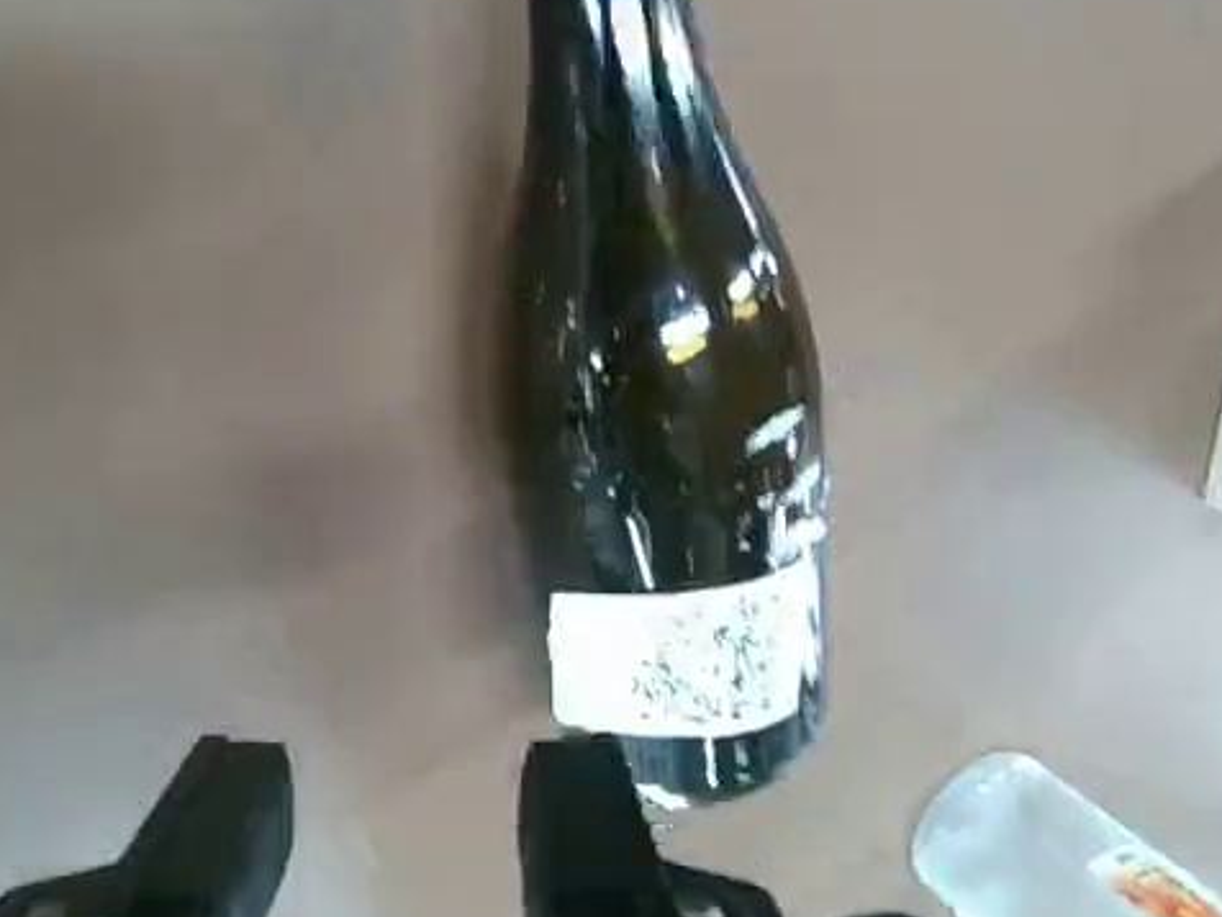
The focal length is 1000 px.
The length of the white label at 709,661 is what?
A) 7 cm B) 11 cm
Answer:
A
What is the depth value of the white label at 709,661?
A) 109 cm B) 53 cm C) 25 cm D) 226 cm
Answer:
C
